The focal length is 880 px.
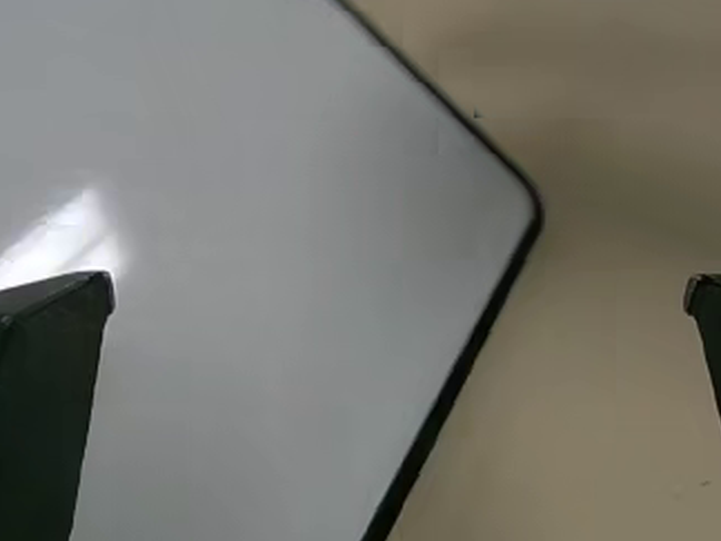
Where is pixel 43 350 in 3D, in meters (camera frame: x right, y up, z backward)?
(-0.030, -0.007, -0.082)

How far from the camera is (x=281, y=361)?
179 millimetres

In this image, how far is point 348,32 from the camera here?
0.25 meters

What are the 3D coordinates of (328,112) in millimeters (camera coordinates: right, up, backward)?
(-8, 41, -225)

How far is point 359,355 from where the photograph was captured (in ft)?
0.63

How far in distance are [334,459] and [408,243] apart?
0.06 metres

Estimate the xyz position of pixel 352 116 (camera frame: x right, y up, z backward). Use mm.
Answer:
(-2, 41, -230)

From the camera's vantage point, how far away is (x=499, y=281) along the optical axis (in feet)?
0.77

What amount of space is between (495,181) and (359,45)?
0.06m

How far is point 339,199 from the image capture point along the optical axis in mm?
212

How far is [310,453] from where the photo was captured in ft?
0.57

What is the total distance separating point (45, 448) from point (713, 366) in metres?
0.07

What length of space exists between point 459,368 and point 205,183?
7.3 centimetres

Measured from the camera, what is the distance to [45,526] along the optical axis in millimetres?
81

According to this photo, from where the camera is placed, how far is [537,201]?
0.848 ft

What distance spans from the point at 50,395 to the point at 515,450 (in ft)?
0.46

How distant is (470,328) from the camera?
21.8 cm

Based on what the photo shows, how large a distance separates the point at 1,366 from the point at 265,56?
0.537 feet
